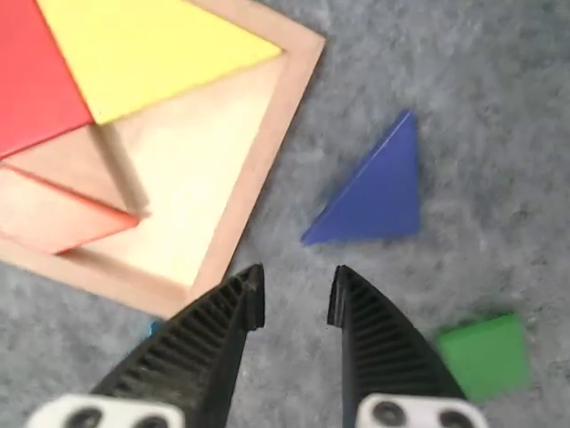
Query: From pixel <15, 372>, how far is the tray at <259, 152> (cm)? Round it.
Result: I get 15 cm.
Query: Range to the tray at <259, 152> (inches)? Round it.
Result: About 6 in.
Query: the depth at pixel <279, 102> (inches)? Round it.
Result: 6 in.
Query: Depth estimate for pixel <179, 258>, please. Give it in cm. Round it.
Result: Roughly 17 cm from the viewpoint.
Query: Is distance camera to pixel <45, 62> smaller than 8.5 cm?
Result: no
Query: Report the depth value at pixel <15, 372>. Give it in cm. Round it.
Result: 18 cm or so.
